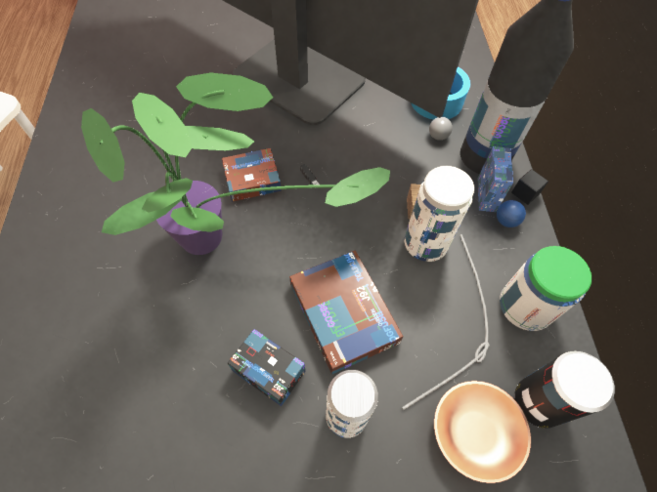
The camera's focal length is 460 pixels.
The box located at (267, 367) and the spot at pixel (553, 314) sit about 374 mm from each other.
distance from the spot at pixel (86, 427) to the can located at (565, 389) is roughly 573 mm
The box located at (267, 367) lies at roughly 585 mm from the camera.
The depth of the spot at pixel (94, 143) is 427 mm.
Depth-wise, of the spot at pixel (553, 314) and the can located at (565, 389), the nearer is the can located at (565, 389).
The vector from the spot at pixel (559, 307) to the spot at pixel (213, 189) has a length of 488 mm.
